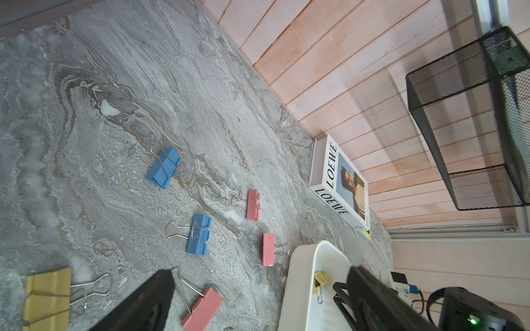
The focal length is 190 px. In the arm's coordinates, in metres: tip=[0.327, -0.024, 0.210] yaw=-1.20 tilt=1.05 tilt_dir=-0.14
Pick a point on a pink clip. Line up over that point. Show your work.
Pink clip: pixel (254, 195)
Where the gripper would land: (158, 260)
Error right in the image ≈ 0.137 m
Error up in the image ≈ 0.097 m
Image right, in the arm's axes = (cos(yaw), sin(yaw)) = (cos(-1.20), sin(-1.20)) = (0.362, -0.932)
Image up, in the arm's axes = (-sin(yaw), cos(yaw)) = (0.932, 0.362)
Move = error right × image right + error up × image up = 0.137 × (0.362, -0.932) + 0.097 × (0.932, 0.362) = (0.140, -0.093) m
Goal = tip + move = (0.327, -0.024) + (0.140, -0.093) = (0.467, -0.117) m
Length of the move = √(0.140² + (-0.093)²) = 0.168 m
Lined up before moving (within 0.02 m)? 0.168 ≥ 0.02, so no
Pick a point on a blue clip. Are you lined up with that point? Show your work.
Blue clip: pixel (199, 232)
Where the gripper would land: (158, 260)
Error right in the image ≈ 0.042 m
Error up in the image ≈ 0.033 m
Image right, in the arm's axes = (cos(yaw), sin(yaw)) = (cos(-1.20), sin(-1.20)) = (0.362, -0.932)
Image up, in the arm's axes = (-sin(yaw), cos(yaw)) = (0.932, 0.362)
Move = error right × image right + error up × image up = 0.042 × (0.362, -0.932) + 0.033 × (0.932, 0.362) = (0.046, -0.027) m
Goal = tip + move = (0.327, -0.024) + (0.046, -0.027) = (0.373, -0.051) m
Length of the move = √(0.046² + (-0.027)²) = 0.053 m
Lined up (within 0.02 m)? 0.053 ≥ 0.02, so no
